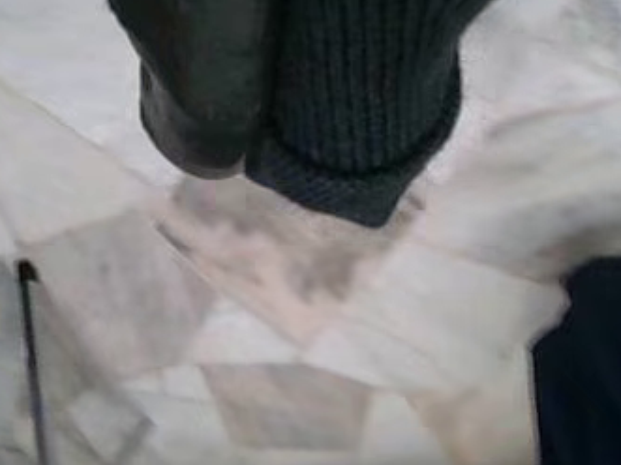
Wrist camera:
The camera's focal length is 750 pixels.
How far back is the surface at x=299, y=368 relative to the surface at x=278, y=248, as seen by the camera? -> around 0.177 metres
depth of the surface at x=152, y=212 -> around 0.968 metres
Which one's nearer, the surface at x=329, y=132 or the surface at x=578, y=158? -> the surface at x=329, y=132
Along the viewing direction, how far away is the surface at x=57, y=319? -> around 1.100 metres
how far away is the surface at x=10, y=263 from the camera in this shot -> around 1.019 metres
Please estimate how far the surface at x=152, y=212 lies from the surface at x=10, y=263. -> around 0.229 metres
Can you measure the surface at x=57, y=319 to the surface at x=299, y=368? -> around 0.379 metres
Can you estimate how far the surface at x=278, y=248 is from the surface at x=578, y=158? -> around 0.389 metres
